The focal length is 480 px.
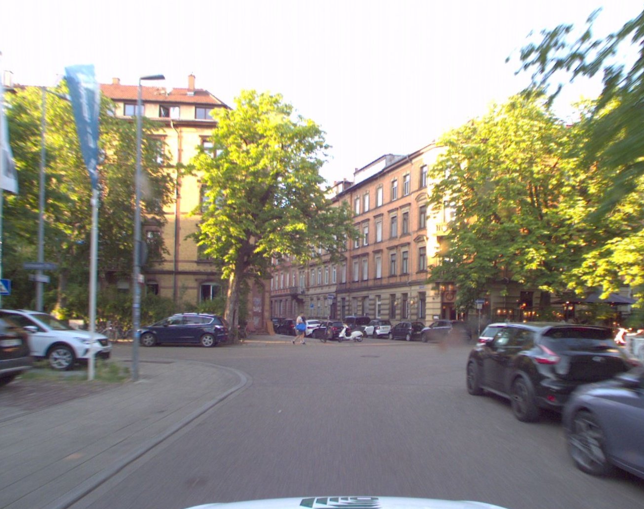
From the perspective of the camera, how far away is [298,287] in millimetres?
63326

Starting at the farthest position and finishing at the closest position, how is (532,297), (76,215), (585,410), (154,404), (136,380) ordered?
(532,297)
(76,215)
(136,380)
(154,404)
(585,410)

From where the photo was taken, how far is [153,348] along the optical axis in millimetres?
22865

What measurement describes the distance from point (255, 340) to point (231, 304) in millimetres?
4106

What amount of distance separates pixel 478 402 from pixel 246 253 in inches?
756

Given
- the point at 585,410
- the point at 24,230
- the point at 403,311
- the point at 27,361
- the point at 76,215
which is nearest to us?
the point at 585,410

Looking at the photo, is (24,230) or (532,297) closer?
(24,230)

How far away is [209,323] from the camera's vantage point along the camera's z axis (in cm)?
2360

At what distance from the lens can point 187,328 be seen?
923 inches

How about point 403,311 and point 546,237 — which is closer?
point 546,237

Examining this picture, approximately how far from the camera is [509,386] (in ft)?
24.8

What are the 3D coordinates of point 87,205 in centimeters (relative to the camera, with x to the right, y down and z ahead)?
(-512, -99, 1082)

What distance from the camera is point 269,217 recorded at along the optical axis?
25.3m

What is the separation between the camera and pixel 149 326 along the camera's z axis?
77.2 ft

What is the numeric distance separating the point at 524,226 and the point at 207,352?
19081mm

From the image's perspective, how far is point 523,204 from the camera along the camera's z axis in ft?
89.5

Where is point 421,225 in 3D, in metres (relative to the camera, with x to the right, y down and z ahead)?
(8.33, -2.20, 40.56)

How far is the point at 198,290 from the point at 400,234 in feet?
60.4

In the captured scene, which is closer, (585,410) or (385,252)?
(585,410)

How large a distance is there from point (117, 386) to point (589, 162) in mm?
9203

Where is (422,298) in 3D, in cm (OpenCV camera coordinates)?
(839, 373, 3962)

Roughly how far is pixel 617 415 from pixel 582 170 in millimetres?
2183

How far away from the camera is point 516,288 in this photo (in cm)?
3662
